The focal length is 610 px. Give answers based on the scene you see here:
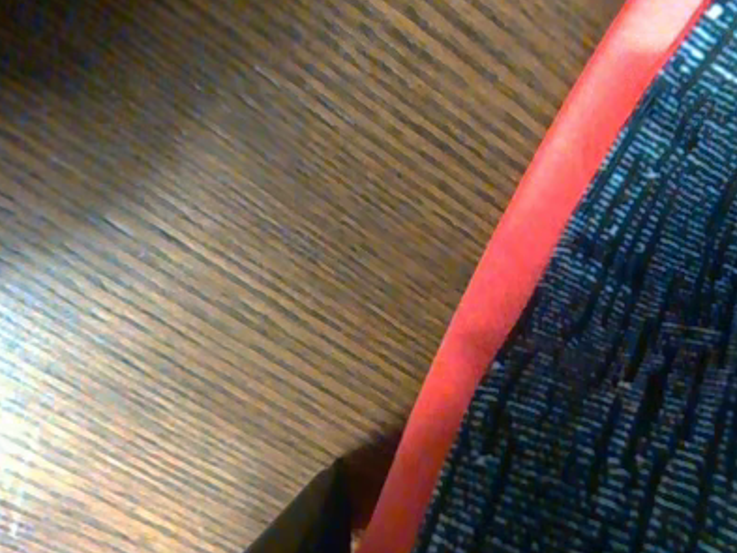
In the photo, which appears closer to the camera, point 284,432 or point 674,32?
point 674,32

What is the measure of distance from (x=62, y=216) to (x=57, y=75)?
18mm

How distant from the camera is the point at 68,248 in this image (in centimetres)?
8.8

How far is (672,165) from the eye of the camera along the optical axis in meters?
0.07

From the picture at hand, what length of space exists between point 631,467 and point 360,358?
0.135 ft

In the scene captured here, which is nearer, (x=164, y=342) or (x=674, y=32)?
(x=674, y=32)

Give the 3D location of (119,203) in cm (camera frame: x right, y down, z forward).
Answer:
(-3.3, -1.0, 8.6)

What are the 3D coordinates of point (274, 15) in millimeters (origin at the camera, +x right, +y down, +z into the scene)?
(-11, -32, 76)

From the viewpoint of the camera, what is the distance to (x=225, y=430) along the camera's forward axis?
96mm

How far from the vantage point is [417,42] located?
0.249 ft

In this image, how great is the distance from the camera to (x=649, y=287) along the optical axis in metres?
0.08

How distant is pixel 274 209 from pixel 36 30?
0.04 meters

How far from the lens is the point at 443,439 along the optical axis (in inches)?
3.00

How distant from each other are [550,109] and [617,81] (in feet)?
0.03

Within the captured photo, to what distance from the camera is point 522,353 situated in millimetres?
79

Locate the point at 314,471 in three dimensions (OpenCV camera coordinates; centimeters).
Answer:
(-0.8, 3.1, 9.7)

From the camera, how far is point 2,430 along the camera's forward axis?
9.8 cm

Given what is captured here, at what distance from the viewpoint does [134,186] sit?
0.09m

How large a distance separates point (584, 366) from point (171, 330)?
5.8cm

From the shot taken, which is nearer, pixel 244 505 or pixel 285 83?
pixel 285 83

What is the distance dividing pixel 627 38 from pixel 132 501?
99 mm
